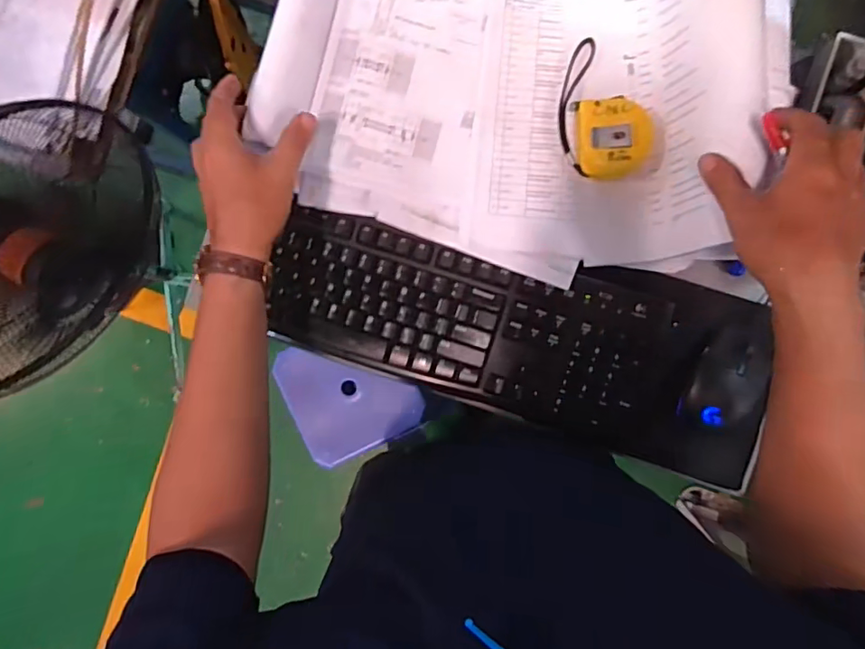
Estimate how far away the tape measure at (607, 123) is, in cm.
48.3
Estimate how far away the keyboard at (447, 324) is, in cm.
51.5
